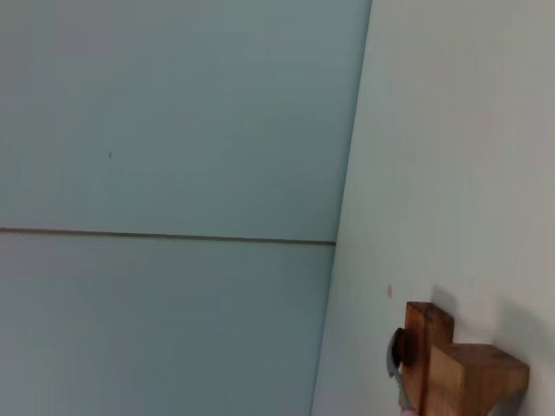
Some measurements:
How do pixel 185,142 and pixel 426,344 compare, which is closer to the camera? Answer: pixel 426,344
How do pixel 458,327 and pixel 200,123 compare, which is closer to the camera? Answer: pixel 458,327
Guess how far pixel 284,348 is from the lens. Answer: 55.0 centimetres
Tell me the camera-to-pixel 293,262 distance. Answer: 52.4 centimetres
